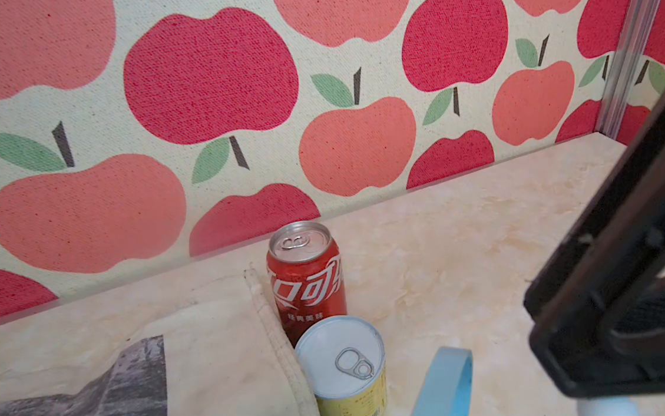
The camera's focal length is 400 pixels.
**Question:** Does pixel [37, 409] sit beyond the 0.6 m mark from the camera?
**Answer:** No.

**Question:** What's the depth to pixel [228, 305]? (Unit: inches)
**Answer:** Around 16.1 in.

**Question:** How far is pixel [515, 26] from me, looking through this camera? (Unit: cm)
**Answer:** Around 60.2 cm.

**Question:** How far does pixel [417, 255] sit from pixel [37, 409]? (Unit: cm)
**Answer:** Around 37.8 cm.

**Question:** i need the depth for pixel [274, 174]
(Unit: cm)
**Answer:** Around 57.0 cm.

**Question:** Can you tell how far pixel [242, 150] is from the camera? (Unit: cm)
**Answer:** Around 54.2 cm.

